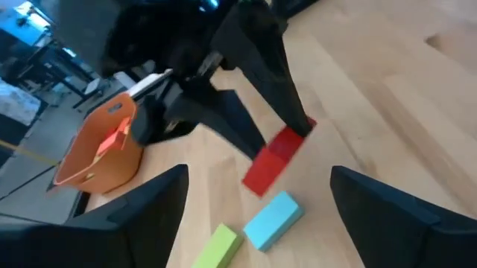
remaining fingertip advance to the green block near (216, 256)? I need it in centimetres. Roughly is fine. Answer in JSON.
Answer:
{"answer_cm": 10}
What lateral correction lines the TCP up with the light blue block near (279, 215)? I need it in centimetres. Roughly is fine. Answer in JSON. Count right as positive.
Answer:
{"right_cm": 3}
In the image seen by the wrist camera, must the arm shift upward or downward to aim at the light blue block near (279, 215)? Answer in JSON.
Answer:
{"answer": "down"}
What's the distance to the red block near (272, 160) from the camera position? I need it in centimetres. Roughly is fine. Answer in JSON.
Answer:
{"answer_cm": 14}
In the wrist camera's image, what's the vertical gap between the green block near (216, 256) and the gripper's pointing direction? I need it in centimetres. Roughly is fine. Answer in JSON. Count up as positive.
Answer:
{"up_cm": -15}
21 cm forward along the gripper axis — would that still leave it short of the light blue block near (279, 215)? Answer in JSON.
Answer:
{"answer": false}
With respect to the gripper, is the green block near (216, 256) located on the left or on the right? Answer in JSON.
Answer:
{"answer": "left"}
